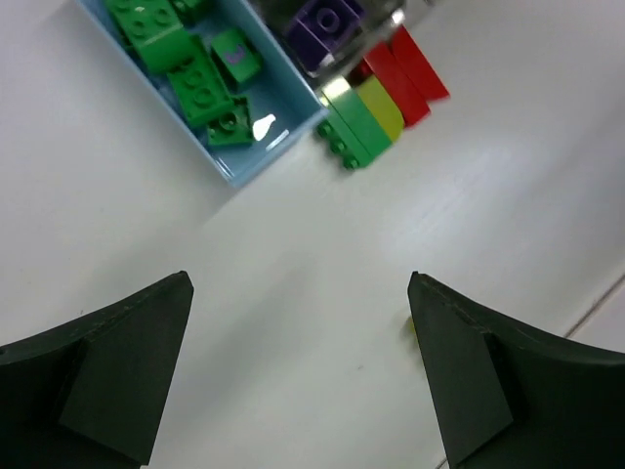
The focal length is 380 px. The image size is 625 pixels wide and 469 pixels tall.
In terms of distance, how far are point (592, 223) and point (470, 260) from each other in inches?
5.07

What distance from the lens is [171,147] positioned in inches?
11.14

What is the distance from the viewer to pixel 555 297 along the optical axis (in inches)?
14.18

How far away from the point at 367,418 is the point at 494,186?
0.773 feet

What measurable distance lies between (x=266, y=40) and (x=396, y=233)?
179 millimetres

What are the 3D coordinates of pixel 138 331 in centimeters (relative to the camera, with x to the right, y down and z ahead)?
(-5.0, 2.7, 10.6)

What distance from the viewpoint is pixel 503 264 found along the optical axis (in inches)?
13.61

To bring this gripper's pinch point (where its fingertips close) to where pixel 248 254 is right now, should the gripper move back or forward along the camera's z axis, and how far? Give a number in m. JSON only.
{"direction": "forward", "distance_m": 0.155}

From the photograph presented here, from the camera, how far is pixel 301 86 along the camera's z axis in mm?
230

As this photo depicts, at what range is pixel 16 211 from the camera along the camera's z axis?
0.27 meters

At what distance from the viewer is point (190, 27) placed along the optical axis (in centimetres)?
26.8

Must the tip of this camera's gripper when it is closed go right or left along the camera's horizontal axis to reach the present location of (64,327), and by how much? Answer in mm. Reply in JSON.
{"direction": "left", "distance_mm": 55}

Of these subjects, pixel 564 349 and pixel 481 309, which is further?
pixel 481 309

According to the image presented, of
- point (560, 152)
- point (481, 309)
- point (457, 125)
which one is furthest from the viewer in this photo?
point (560, 152)

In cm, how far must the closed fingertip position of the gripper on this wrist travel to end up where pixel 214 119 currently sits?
16.4

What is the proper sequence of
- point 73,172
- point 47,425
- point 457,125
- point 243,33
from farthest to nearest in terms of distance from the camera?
1. point 457,125
2. point 73,172
3. point 243,33
4. point 47,425

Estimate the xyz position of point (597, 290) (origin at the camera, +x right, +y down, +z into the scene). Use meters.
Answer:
(0.273, 0.054, 0.368)

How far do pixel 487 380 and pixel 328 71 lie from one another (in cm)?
23.5

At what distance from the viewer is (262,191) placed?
0.30m

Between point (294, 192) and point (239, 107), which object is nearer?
point (239, 107)

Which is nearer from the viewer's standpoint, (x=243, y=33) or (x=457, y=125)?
(x=243, y=33)

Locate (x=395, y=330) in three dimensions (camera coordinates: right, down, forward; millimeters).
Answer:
(70, 84, 336)

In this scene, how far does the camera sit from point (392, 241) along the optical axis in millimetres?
324

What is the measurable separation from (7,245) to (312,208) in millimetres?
223

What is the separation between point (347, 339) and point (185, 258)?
150 mm

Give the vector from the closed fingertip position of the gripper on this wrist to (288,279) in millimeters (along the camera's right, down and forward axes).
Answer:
(-16, 18, 163)

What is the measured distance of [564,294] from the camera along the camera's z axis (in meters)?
0.36
